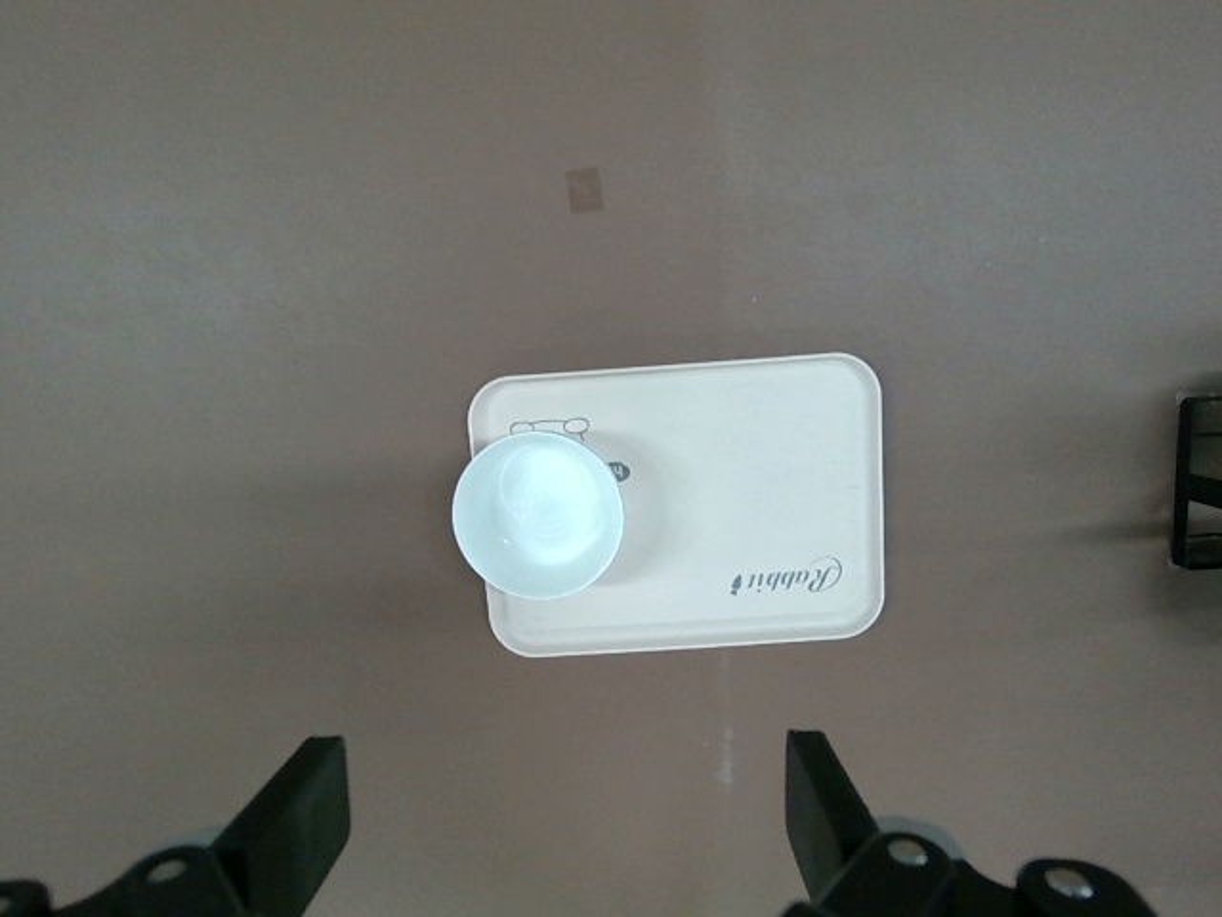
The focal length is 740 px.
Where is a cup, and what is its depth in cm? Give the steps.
Pixel: (537, 497)
Edges: (453, 515), (623, 515)
Size in the image = 623 − 453 = 170 px
True size ≈ 11.9 cm
Depth = focal length × true size ÷ size in the image = 740 × 11.9 ÷ 170 = 51.8 cm
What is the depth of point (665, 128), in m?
0.522
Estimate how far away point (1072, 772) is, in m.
0.595
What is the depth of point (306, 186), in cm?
53.4
